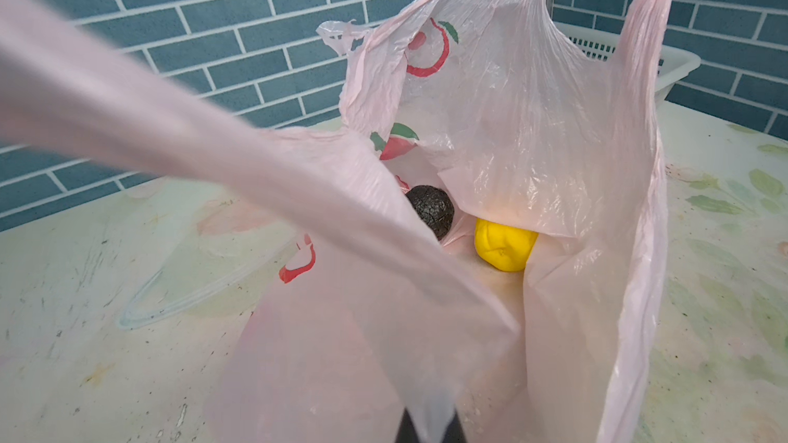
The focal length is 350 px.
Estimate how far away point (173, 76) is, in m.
0.549
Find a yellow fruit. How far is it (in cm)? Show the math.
Location: (504, 245)
Edges: (475, 241), (530, 254)
Size in the image = √((530 - 475)² + (254 - 241)²) = 57 px
Actual size ≈ 5.0 cm
Distance = focal length · actual size / size in the image = 350 · 5.0 / 57 = 30.7 cm
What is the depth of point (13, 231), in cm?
48.0
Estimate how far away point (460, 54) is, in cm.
25.8
